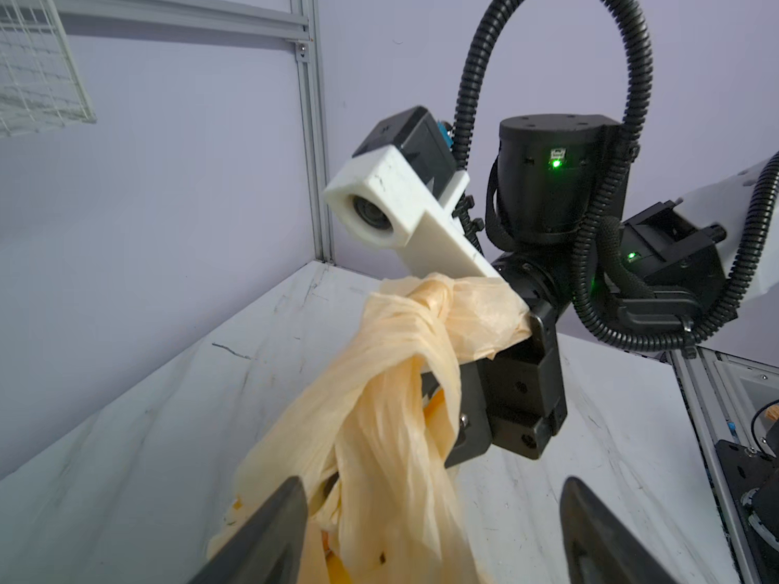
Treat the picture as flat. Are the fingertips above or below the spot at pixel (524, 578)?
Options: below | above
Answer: above
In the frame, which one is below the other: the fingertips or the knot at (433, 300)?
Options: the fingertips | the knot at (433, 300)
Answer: the fingertips
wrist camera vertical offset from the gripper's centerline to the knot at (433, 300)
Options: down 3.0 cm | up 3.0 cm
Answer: up 3.0 cm
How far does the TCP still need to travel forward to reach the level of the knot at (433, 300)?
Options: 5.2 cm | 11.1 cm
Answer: 5.2 cm
